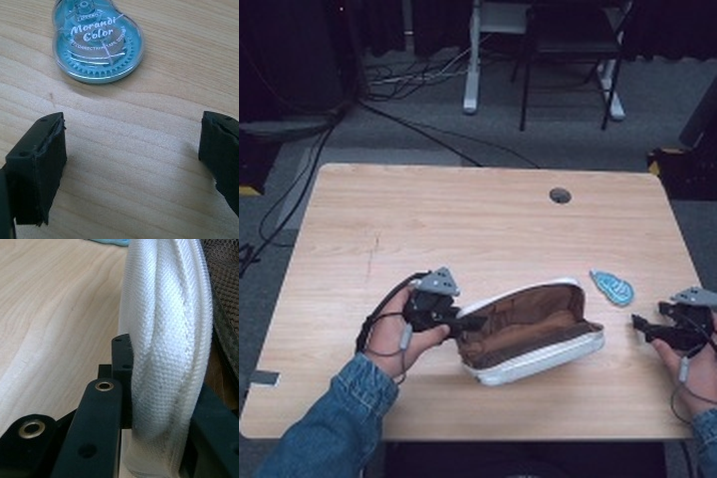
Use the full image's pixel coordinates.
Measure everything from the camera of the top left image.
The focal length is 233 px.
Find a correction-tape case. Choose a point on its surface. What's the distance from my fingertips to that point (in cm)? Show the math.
Where the fingertips would meet: at (130, 124), depth ~ 11.2 cm
Correction-tape case: at (98, 38), depth ~ 12.5 cm
Forward = object depth - fingertip depth = 12.5 - 11.2 = 1.3 cm
Right of the fingertips ~ -1.6 cm
Down from the fingertips ~ -4.5 cm
Straight-line distance = sqrt(forward**2 + right**2 + down**2) = sqrt(1.3**2 + (-1.6)**2 + (-4.5)**2) = 4.9 cm
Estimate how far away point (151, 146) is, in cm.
11.1
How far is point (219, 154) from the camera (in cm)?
7.9
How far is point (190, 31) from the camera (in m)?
0.152
